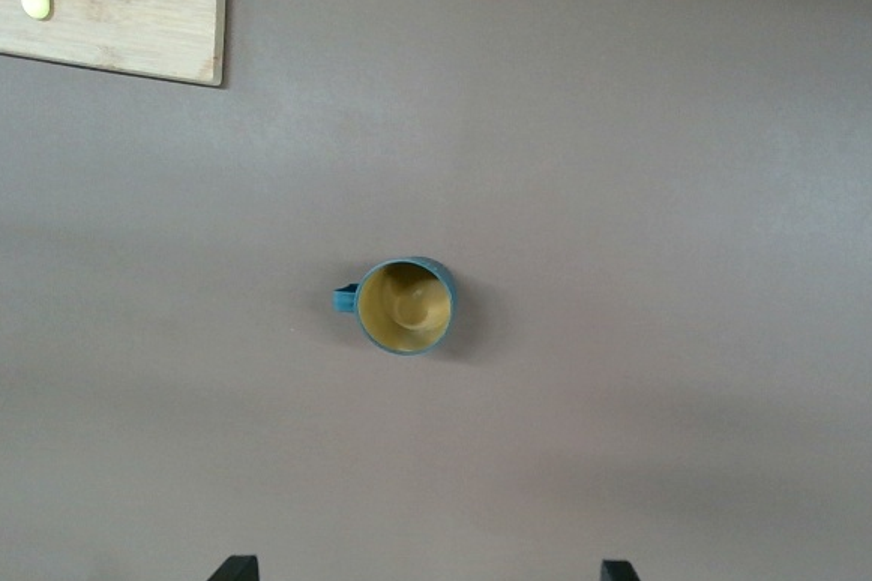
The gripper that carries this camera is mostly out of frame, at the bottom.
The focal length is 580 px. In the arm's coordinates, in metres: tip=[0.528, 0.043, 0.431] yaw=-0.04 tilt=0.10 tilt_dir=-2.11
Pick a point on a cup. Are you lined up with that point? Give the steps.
Cup: pixel (404, 299)
Going straight down, the gripper lands at: (479, 332)
Error right in the image ~ -0.074 m
Error up in the image ~ 0.035 m
Image right, in the arm's axes = (cos(yaw), sin(yaw)) = (cos(-0.04), sin(-0.04)) = (0.999, -0.040)
Image up, in the arm's axes = (-sin(yaw), cos(yaw)) = (0.040, 0.999)
Move = error right * image right + error up * image up = -0.074 * (0.999, -0.040) + 0.035 * (0.040, 0.999) = (-0.073, 0.038) m
Target = tip + move = (0.528, 0.043) + (-0.073, 0.038) = (0.455, 0.081) m
Distance to move = sqrt((-0.073)**2 + 0.038**2) = 0.082 m
Lined up (within 0.02 m)? 0.082 >= 0.02, so no
